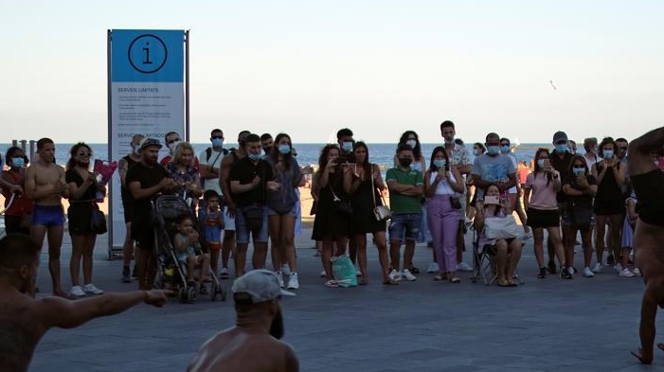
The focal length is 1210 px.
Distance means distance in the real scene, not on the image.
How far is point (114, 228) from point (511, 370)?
9.90m

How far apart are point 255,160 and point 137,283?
2.12 m

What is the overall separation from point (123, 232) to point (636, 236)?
32.7 ft

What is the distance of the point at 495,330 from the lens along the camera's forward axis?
33.9 ft

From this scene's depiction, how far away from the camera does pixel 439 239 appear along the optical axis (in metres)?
14.7

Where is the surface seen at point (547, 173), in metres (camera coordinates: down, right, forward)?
(-0.15, 2.64, 14.62)

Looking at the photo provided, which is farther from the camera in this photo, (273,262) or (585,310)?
(273,262)

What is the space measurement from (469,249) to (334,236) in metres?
5.04

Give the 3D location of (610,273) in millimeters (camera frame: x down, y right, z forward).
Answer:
(1112, 3545, 15159)

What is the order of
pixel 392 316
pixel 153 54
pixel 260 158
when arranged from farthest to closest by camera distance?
pixel 153 54, pixel 260 158, pixel 392 316

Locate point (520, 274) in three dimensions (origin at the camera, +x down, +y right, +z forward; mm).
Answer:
(1130, 2413, 15329)

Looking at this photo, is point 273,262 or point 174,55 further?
point 174,55

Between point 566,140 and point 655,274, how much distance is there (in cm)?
707

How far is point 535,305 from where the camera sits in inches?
475

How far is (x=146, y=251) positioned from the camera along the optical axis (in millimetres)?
12956

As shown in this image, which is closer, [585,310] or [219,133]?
[585,310]

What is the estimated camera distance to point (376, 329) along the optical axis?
1045cm

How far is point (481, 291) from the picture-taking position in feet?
44.2

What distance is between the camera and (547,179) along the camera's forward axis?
1463 cm

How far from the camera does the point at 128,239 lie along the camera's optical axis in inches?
573

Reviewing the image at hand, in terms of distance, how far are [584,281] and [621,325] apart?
3.79 m

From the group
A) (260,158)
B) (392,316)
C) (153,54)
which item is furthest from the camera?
(153,54)

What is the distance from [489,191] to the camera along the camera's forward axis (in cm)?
1418
